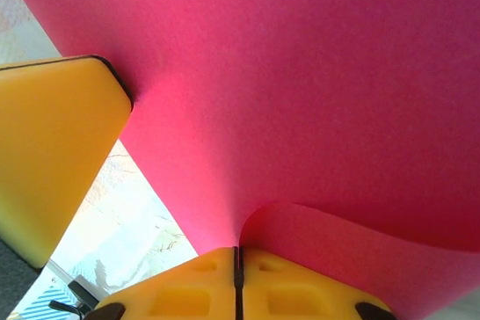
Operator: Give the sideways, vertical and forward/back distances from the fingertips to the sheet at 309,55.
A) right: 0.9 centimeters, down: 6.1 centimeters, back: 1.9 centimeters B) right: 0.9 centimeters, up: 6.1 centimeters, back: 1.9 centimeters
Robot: B
